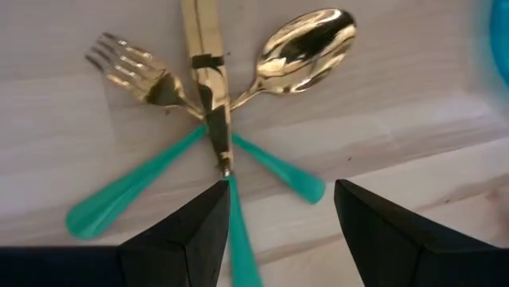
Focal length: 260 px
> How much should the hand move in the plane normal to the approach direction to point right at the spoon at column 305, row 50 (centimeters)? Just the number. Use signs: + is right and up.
[1.8, 5.4]
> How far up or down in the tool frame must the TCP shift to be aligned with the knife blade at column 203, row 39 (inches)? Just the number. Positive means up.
2.4
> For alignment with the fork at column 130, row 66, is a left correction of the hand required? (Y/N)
Y
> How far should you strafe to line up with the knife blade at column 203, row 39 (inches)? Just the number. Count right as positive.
-1.6
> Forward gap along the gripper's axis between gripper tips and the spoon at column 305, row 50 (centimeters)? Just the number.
6.7
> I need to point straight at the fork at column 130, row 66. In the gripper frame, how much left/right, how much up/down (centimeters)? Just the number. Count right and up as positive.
[-8.0, 4.7]
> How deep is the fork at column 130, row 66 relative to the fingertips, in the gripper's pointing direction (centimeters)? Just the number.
5.1
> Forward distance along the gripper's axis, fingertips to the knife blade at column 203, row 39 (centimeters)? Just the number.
6.1
